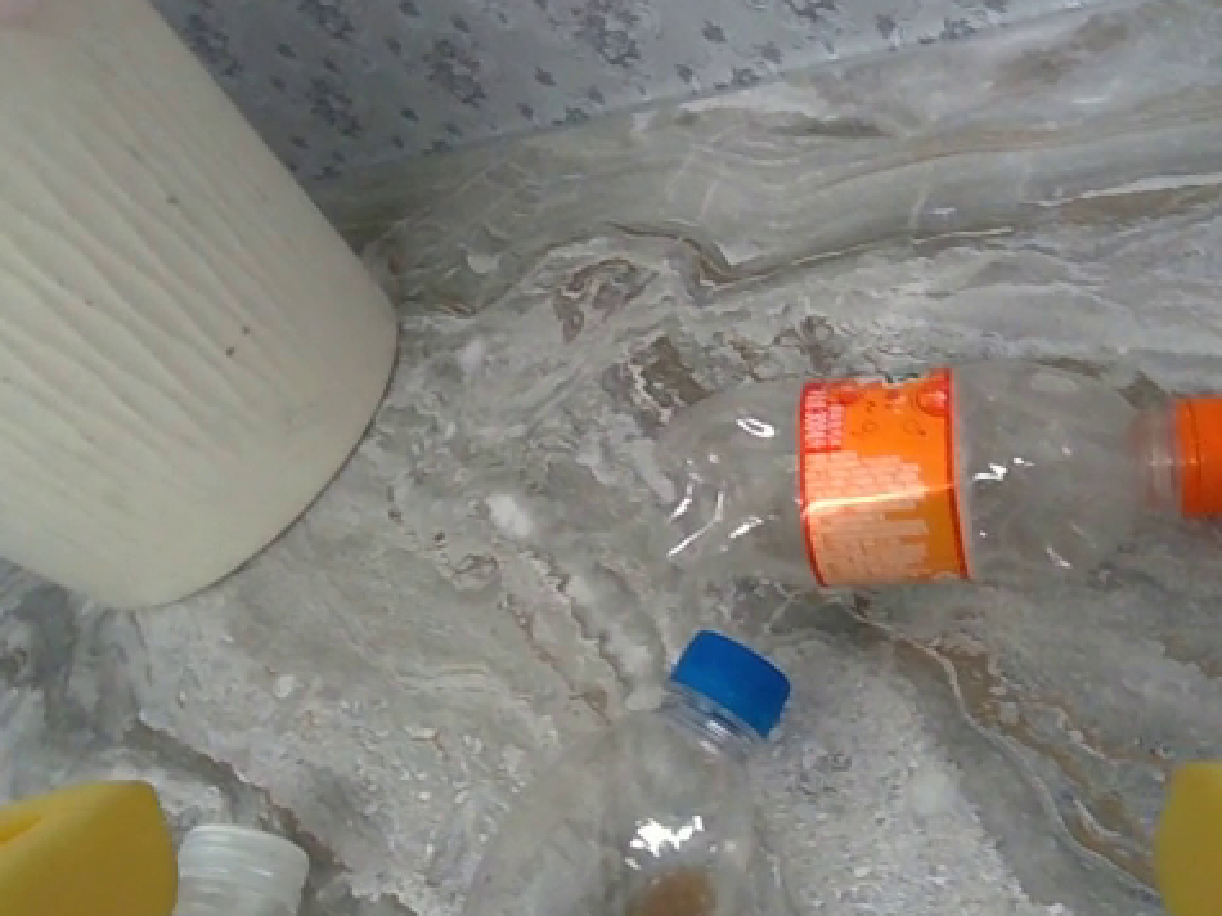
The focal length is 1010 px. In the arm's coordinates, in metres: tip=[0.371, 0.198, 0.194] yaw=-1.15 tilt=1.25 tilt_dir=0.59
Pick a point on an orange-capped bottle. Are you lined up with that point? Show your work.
Orange-capped bottle: pixel (960, 479)
Where the gripper would land if lowered vertically: below the picture
Offset right in the picture ~ 0.023 m
Offset up in the picture ~ 0.130 m
Picture right, in the arm's axes = (cos(yaw), sin(yaw)) = (cos(-1.15), sin(-1.15)) = (0.408, -0.913)
Picture up, in the arm's axes = (-sin(yaw), cos(yaw)) = (0.913, 0.408)
Move = offset right * picture right + offset up * picture up = 0.023 * (0.408, -0.913) + 0.130 * (0.913, 0.408) = (0.128, 0.032) m
Target = tip + move = (0.371, 0.198) + (0.128, 0.032) = (0.499, 0.230) m
Length of the move = sqrt(0.128**2 + 0.032**2) = 0.132 m
Lined up (within 0.02 m)? 0.132 >= 0.02, so no
